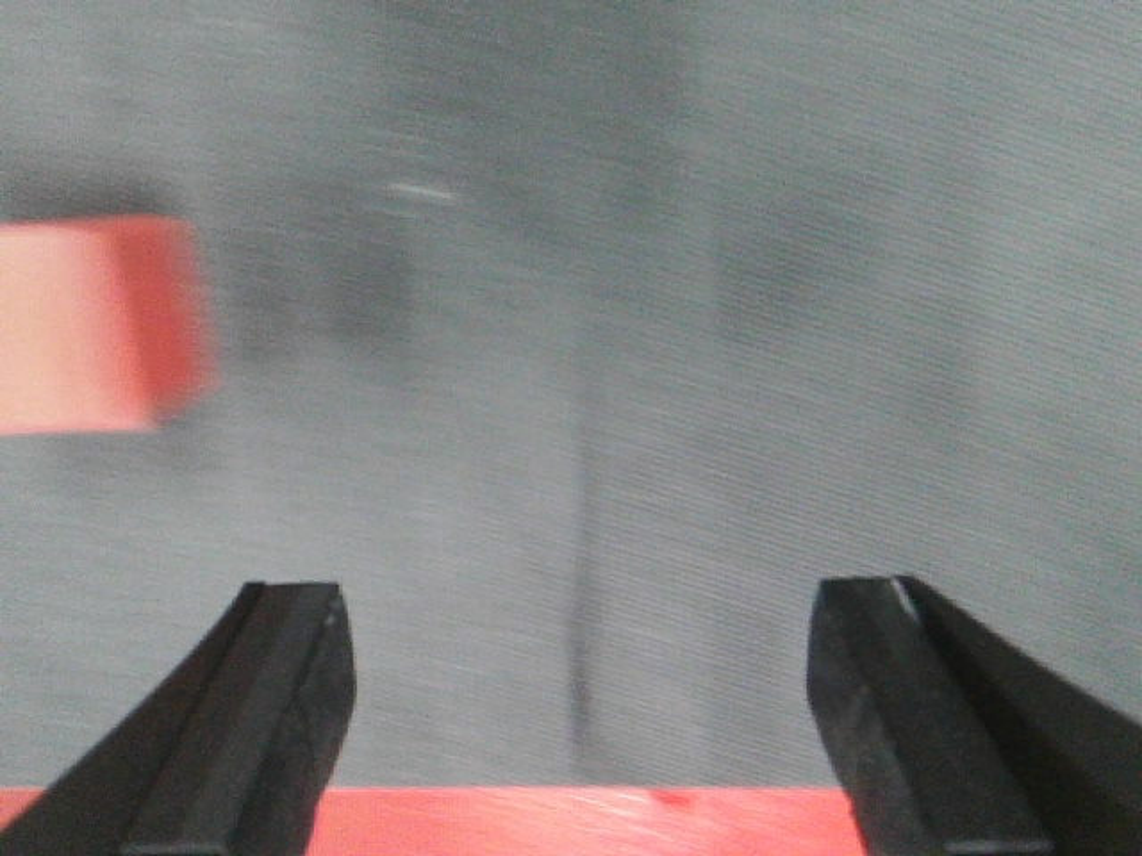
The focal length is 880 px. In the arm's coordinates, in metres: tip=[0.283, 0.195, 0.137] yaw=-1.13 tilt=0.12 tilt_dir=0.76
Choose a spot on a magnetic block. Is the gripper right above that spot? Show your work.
Magnetic block: at (99, 325)
Spot straight below the gripper: (579, 452)
Offset right in the image ≈ -0.080 m
Offset up in the image ≈ 0.032 m
Image right, in the arm's axes = (cos(yaw), sin(yaw)) = (cos(-1.13), sin(-1.13)) = (0.427, -0.904)
Image up, in the arm's axes = (-sin(yaw), cos(yaw)) = (0.904, 0.427)
Move = offset right * image right + offset up * image up = -0.080 * (0.427, -0.904) + 0.032 * (0.904, 0.427) = (-0.005, 0.086) m
New position = tip + move = (0.283, 0.195) + (-0.005, 0.086) = (0.278, 0.281) m
Distance to move = sqrt((-0.005)^2 + 0.086^2) = 0.086 m
Lined up (within 0.02 m)? 0.086 >= 0.02, so no
